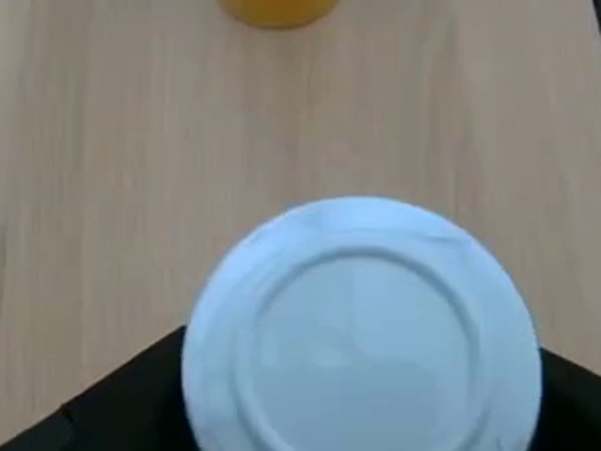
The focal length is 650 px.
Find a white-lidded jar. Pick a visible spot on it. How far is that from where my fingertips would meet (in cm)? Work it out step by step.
Where the fingertips would meet: at (353, 360), depth ≈ 10.9 cm
White-lidded jar: at (362, 371), depth ≈ 8.0 cm
Forward = object depth − fingertip depth = 8.0 − 10.9 = -2.9 cm
Right of the fingertips ≈ -0.2 cm
Down from the fingertips ≈ -0.4 cm
Distance = √(forward² + right² + down²) = √((-2.9)² + (-0.2)² + (-0.4)²) = 2.9 cm
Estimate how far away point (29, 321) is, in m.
0.193
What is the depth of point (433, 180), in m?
0.204
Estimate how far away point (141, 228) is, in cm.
20.2
